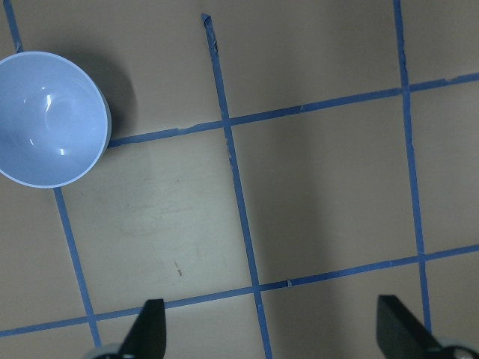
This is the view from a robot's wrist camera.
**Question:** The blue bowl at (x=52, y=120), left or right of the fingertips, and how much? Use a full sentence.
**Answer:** The arm's lateral step to align the jaws with the blue bowl at (x=52, y=120) is 25.6 cm to the left.

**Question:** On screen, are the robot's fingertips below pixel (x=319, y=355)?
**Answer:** No.

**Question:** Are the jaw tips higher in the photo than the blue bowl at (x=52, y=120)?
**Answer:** No.

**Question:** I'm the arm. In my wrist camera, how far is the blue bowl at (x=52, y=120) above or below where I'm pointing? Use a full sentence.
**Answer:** On the wrist cam picture, the blue bowl at (x=52, y=120) is away from where the fingers aim, vertically, by 10.3 cm up.

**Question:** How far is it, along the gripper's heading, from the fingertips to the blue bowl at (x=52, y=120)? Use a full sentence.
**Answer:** The blue bowl at (x=52, y=120) lies ahead of the gripper tips, along the gripper axis, by 29.4 cm.

